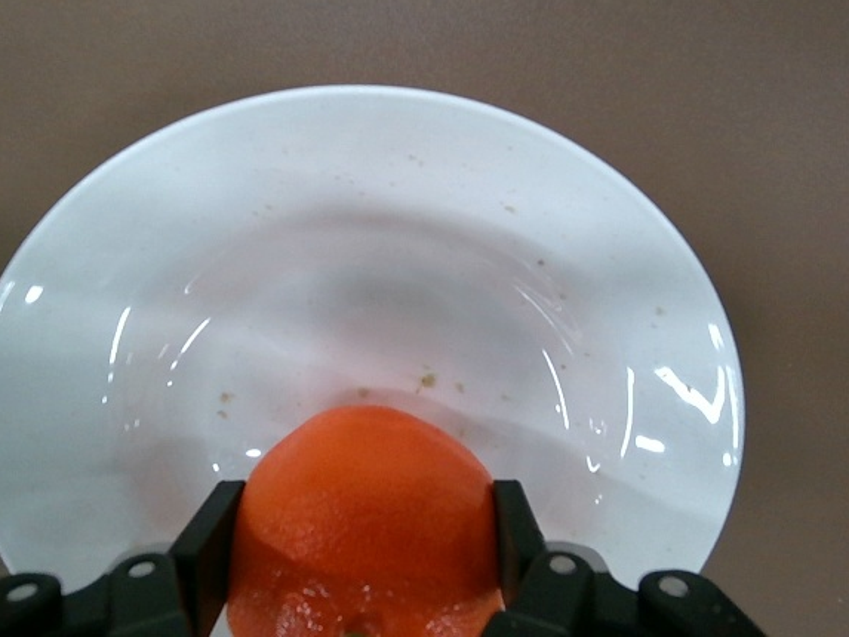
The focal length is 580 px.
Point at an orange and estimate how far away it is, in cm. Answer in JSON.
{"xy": [365, 525], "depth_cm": 12.6}
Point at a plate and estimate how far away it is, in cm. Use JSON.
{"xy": [297, 252], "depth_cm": 17.2}
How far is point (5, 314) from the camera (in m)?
0.156
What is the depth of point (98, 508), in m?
0.184
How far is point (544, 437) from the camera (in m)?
0.194
